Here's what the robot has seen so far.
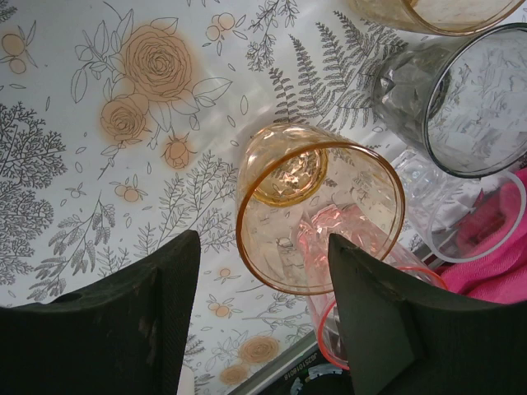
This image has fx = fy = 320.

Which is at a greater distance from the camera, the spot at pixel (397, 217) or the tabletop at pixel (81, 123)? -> tabletop at pixel (81, 123)
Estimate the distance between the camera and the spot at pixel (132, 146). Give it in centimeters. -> 21.2
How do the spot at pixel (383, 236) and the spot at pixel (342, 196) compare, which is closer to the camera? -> spot at pixel (383, 236)
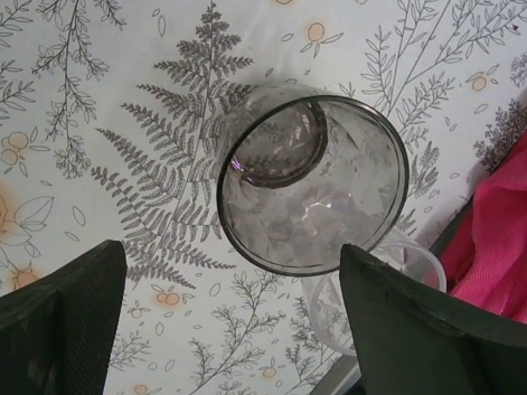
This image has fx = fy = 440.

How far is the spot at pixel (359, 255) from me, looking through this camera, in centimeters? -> 12.9
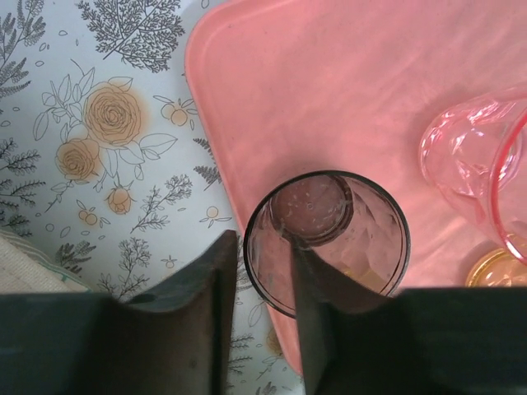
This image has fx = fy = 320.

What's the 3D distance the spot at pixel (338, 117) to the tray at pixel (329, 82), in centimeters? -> 2.2
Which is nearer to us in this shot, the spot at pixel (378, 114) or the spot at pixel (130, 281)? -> spot at pixel (378, 114)
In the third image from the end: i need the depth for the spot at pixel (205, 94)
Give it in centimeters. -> 20.5
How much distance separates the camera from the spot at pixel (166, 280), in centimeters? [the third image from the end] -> 9.6
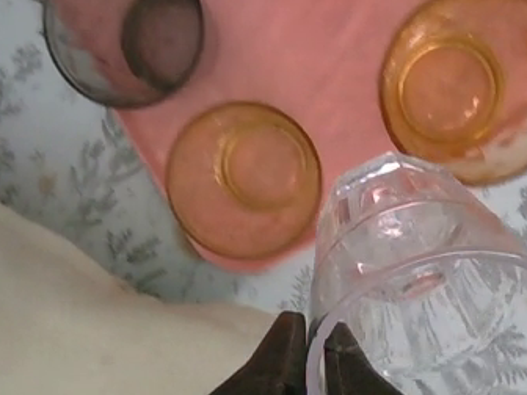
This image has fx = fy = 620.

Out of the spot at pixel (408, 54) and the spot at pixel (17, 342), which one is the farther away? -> spot at pixel (408, 54)
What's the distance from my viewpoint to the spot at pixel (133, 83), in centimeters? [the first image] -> 19.6
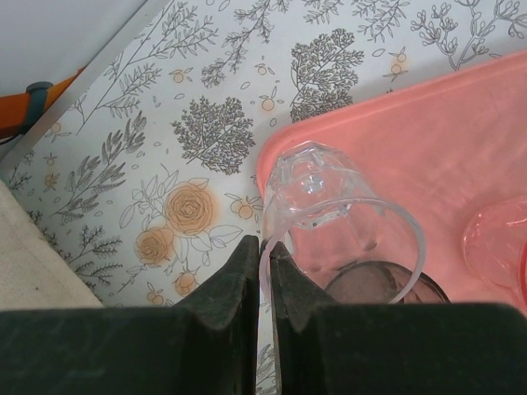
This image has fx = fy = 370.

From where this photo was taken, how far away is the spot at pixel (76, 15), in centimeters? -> 25.8
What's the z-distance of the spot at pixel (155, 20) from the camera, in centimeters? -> 28.0
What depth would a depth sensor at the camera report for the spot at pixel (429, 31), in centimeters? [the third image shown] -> 18.8
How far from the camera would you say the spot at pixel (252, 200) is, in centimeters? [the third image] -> 21.7
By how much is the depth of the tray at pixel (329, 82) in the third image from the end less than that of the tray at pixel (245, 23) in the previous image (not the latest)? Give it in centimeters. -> 15.6
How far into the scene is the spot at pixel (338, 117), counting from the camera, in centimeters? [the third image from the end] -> 20.2
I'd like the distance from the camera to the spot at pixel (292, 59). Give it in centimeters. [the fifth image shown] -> 27.0
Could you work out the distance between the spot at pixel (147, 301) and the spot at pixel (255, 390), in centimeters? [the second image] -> 11.0
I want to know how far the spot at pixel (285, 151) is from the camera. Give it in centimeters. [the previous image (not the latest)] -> 36.0
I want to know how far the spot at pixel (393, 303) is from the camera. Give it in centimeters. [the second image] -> 10.2
